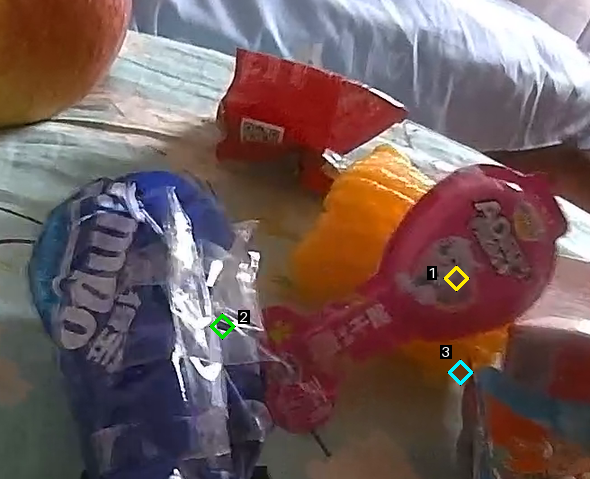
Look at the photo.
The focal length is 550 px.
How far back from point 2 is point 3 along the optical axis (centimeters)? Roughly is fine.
Point 3 is farther by 9 centimetres.
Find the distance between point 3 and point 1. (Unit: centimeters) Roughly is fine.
Estimated: 5 centimetres.
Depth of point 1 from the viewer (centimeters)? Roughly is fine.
It's 16 centimetres away.
